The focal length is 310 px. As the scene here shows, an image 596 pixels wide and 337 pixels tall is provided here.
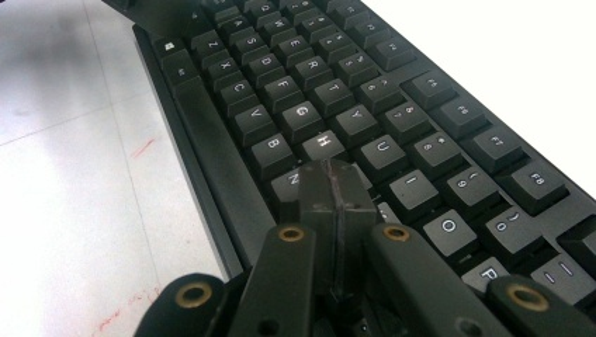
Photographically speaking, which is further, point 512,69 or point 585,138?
point 512,69

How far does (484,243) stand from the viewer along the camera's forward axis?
104 millimetres

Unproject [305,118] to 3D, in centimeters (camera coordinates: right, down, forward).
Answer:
(0.4, -2.1, 13.2)

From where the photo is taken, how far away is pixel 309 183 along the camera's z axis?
8.5 centimetres

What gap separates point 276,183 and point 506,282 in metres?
0.08

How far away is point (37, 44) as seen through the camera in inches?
7.91

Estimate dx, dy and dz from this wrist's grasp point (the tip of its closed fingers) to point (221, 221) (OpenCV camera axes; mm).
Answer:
(-38, 14, 4)

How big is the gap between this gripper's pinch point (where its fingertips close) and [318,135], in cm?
2.5

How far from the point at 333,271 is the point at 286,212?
26mm

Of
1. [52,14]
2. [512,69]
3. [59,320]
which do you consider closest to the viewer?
[59,320]

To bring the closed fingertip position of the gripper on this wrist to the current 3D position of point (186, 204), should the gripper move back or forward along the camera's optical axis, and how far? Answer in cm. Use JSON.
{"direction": "forward", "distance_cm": 2.4}

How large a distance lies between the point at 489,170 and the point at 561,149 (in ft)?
0.19

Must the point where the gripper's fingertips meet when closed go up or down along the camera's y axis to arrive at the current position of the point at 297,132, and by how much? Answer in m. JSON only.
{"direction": "up", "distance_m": 0.021}

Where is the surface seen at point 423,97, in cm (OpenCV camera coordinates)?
(5.6, -3.1, 13.5)

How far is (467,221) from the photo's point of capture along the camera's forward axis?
108mm

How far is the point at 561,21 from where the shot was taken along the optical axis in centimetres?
18.8

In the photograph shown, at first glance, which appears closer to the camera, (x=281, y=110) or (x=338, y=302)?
(x=338, y=302)

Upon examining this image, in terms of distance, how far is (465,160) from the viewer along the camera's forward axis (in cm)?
11.8

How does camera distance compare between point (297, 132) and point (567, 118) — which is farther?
point (567, 118)

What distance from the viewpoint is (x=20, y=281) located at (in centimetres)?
12.2

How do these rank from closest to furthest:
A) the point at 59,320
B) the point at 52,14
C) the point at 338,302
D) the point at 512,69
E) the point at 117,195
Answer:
the point at 338,302 < the point at 59,320 < the point at 117,195 < the point at 512,69 < the point at 52,14

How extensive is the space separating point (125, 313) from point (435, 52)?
20.1 cm

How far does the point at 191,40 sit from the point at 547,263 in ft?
0.61

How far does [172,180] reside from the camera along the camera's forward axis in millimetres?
144

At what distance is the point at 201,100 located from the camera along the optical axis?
14.4cm

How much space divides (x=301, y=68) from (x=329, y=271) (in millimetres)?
103

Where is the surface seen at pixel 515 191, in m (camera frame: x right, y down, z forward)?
(0.080, 0.009, 0.111)
